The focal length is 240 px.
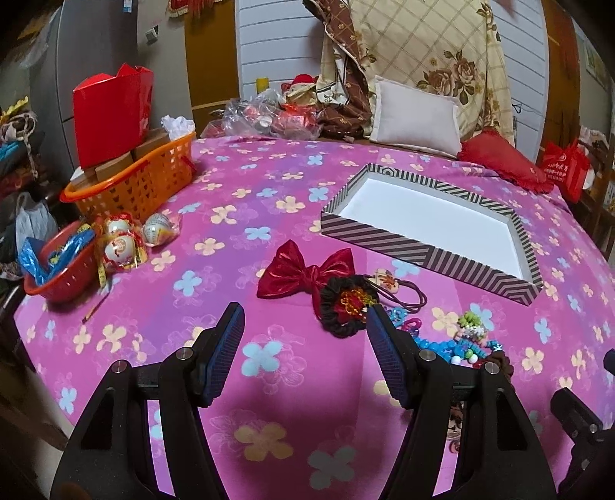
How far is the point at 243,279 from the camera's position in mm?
268

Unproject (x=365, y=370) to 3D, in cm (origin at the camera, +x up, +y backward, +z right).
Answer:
(-10.2, -18.1, 5.3)

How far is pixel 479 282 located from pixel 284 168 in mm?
457

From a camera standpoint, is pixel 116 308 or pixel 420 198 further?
pixel 420 198

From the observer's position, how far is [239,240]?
12.76 inches

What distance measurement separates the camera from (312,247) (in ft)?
1.012

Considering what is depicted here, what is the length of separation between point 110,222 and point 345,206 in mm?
389

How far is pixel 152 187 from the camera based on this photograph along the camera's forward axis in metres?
0.383

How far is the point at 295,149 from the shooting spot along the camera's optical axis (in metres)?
0.651

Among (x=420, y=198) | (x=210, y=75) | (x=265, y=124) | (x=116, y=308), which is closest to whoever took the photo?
(x=116, y=308)

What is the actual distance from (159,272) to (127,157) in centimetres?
22.7

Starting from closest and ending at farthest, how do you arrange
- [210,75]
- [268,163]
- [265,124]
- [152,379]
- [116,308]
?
[152,379], [116,308], [268,163], [265,124], [210,75]

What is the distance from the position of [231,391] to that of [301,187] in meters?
0.373

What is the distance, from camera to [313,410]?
157 millimetres

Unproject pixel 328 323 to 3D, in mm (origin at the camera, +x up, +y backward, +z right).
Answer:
(-63, -202, 21)

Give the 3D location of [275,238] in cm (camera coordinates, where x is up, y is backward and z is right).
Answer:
(1.9, -32.5, -3.9)

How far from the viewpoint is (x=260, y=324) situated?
0.222 m

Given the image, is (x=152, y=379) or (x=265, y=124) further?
(x=265, y=124)

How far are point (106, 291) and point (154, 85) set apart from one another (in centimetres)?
156.6

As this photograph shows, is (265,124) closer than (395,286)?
No

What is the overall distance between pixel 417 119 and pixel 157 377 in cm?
106.8

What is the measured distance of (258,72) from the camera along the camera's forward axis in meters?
0.961

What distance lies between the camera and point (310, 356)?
0.639 feet
